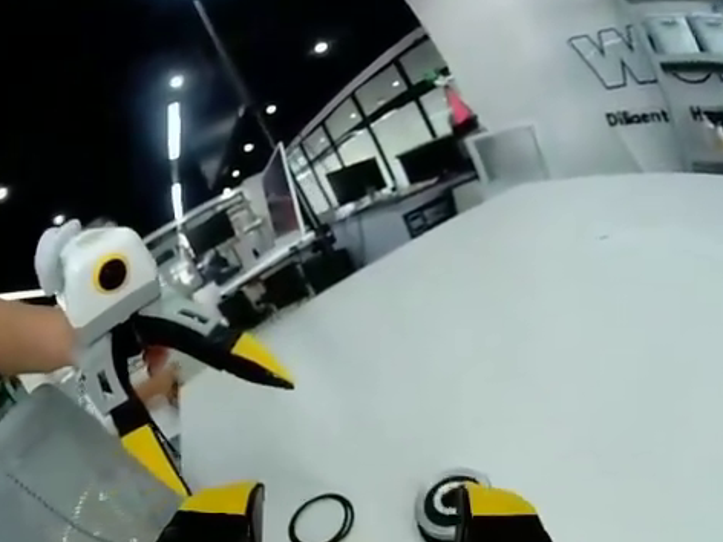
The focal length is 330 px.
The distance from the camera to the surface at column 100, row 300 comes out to 15.5 centimetres.
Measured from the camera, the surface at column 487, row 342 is 27.7 centimetres away.
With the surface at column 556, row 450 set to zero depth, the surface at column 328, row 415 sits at 12.7 centimetres.
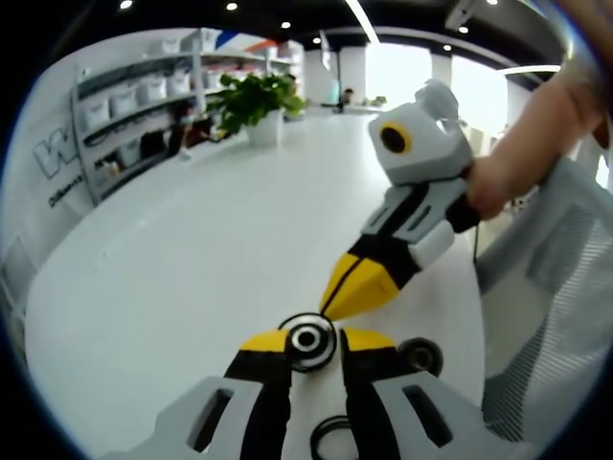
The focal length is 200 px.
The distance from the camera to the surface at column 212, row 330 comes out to 15.9 centimetres.
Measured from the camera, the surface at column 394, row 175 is 16.3 centimetres away.
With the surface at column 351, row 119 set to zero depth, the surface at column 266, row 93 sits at -70.0 centimetres.
